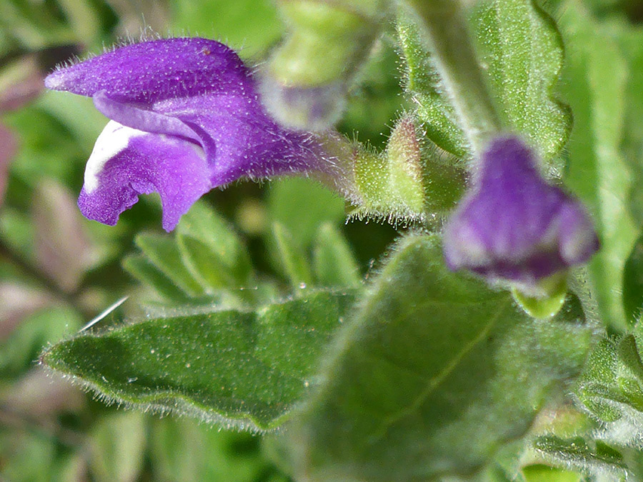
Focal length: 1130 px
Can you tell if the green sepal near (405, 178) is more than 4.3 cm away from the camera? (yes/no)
yes
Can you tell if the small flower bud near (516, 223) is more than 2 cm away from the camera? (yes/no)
yes
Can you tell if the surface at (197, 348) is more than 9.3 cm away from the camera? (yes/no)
no
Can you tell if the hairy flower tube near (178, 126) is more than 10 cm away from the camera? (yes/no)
no
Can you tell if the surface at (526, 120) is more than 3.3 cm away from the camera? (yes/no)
yes
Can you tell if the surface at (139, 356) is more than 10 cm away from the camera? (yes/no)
no
